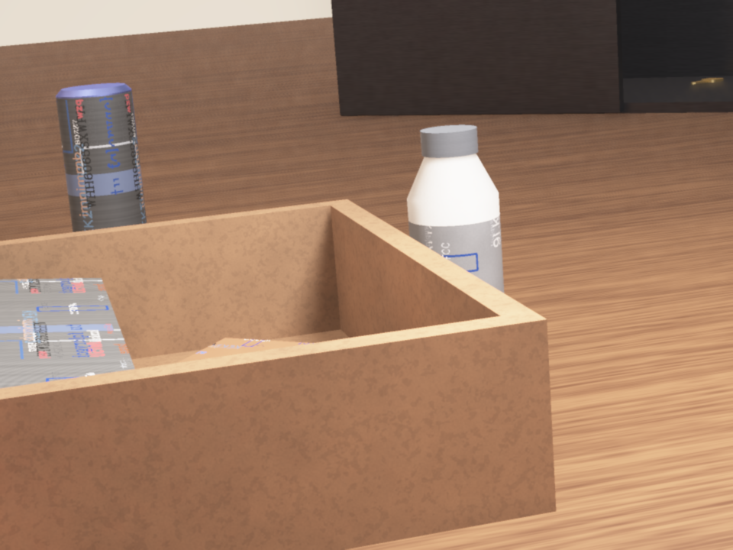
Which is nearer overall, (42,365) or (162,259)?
(42,365)

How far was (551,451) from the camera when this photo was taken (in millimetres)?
515

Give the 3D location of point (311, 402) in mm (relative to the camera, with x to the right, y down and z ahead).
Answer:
(-19, 45, 486)

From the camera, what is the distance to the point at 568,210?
1.101 m

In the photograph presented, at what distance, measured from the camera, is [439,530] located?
1.671 feet

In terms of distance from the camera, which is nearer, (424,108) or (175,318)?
(175,318)

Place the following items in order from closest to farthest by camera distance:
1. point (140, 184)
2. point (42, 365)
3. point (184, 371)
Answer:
1. point (184, 371)
2. point (42, 365)
3. point (140, 184)

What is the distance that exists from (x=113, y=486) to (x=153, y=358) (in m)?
0.287

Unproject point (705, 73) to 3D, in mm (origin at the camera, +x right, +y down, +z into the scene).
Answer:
(467, -278, 1906)

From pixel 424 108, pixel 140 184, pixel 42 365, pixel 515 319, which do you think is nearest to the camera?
pixel 515 319

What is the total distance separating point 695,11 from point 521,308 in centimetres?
147.4

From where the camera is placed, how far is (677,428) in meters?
0.597

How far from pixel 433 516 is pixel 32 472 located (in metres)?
0.145

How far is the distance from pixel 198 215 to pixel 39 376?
26.89 inches

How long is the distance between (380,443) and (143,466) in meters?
0.085

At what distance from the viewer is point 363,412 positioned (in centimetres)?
49.2

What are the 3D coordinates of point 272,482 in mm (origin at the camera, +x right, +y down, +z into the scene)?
(-33, 73, 489)

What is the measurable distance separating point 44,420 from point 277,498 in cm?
8.7

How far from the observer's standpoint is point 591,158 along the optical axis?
1353mm

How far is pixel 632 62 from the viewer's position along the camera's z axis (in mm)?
1955

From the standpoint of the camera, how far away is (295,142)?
1.649 meters

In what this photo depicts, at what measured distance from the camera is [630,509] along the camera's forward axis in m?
0.516
